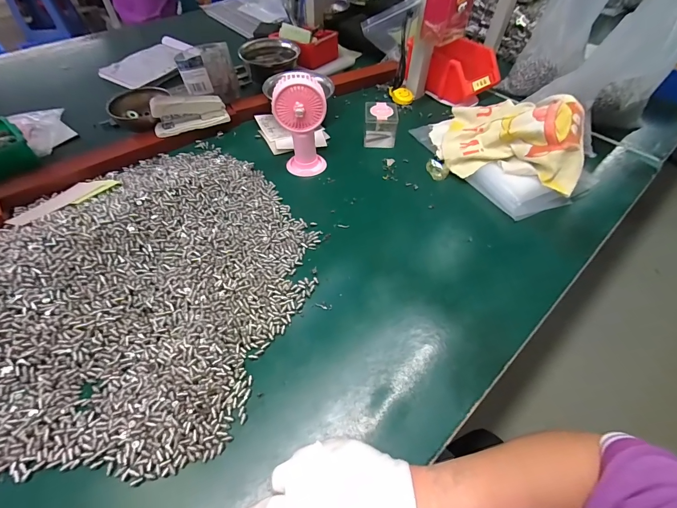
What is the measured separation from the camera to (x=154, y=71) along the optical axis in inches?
28.88

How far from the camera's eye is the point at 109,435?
29.4 cm

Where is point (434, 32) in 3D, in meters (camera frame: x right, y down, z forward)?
(0.164, -0.377, 0.547)

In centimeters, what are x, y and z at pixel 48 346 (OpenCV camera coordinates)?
(-29.7, 9.5, 32.9)

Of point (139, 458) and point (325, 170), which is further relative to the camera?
point (325, 170)

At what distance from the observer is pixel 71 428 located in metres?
0.297

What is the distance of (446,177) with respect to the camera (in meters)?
0.532

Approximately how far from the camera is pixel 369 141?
590mm

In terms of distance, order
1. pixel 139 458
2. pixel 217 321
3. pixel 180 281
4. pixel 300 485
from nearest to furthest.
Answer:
pixel 300 485 < pixel 139 458 < pixel 217 321 < pixel 180 281

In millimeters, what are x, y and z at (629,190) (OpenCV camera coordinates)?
(477, -105, 527)

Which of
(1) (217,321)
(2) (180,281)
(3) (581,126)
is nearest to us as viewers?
(1) (217,321)

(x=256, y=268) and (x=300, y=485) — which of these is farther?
(x=256, y=268)

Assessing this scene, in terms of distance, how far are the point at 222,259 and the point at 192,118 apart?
302mm

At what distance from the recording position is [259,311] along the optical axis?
1.227 feet

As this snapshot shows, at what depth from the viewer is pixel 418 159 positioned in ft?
1.816

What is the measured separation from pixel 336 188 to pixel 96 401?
39.5 centimetres

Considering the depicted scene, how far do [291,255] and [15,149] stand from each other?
1.578ft

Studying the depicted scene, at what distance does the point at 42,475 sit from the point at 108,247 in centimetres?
23.2

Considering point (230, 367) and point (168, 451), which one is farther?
point (230, 367)

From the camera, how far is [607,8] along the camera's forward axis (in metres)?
1.166

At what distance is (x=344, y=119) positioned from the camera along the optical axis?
0.635 m

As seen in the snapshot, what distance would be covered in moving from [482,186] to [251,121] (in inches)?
17.35

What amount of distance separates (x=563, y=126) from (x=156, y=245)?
1.924ft
